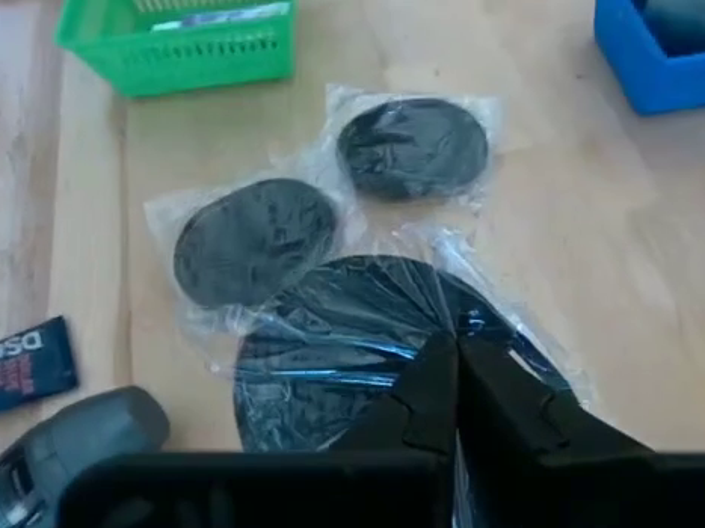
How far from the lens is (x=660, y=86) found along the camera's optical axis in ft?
0.92

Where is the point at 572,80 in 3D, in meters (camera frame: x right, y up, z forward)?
(0.157, 0.131, 0.334)

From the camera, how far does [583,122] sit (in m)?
0.32

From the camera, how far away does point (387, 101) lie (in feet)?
1.10

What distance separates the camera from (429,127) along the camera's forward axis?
0.32 meters

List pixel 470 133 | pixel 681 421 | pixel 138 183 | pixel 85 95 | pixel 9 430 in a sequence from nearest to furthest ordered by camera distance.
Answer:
pixel 681 421 < pixel 9 430 < pixel 470 133 < pixel 138 183 < pixel 85 95

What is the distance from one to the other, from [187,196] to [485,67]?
0.23 m

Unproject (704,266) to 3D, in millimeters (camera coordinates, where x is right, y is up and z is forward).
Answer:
(200, -1, 258)

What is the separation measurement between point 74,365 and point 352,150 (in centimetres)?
20.1

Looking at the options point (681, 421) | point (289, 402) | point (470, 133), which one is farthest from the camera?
point (470, 133)

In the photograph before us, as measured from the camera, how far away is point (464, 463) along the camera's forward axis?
3.47 inches

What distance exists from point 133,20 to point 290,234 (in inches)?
9.63

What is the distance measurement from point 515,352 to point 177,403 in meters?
0.21

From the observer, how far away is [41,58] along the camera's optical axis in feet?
1.34

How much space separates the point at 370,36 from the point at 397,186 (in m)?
0.15

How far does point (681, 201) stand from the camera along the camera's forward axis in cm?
27.9

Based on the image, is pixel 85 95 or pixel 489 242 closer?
pixel 489 242

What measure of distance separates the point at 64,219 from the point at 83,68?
141 millimetres

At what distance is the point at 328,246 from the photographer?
0.29m

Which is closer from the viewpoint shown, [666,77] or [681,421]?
[681,421]

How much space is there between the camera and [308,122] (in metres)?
0.34

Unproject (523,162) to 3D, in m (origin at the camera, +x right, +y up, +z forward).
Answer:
(0.110, 0.066, 0.306)

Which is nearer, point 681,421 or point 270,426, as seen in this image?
point 270,426
